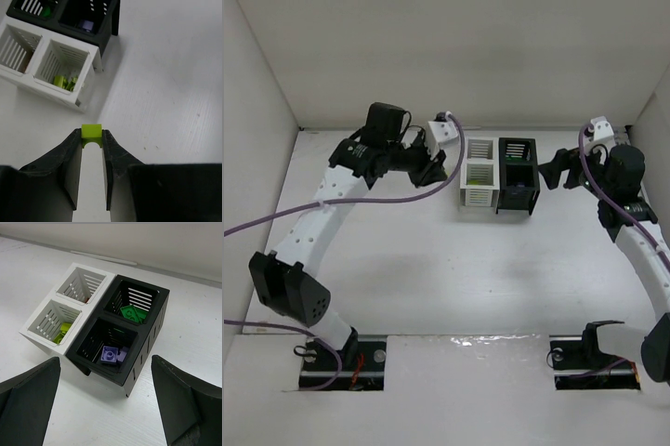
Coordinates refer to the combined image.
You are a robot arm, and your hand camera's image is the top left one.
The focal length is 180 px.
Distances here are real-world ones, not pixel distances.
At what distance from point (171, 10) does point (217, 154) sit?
362 millimetres

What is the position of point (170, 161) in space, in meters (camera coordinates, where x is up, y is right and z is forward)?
(-0.112, 0.132, 0.408)

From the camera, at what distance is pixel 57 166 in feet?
0.246

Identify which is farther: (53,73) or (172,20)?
(172,20)

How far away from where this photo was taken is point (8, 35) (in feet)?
1.091

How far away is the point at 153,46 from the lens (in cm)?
45.0

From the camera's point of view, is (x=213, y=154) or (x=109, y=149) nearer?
(x=109, y=149)

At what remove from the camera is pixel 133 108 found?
16.78 inches

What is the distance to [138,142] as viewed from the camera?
0.414 m

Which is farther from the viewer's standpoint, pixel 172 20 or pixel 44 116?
pixel 172 20

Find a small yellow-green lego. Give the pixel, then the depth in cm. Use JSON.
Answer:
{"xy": [91, 130], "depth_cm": 13.9}

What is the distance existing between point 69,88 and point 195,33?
0.334 m

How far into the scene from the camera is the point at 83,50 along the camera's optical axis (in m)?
0.309

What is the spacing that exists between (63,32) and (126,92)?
191 millimetres

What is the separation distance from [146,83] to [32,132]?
0.294 m

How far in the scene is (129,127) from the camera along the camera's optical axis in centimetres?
41.9

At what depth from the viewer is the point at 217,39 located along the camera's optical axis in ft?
1.487

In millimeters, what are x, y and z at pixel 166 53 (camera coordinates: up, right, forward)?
(138, 133, 447)
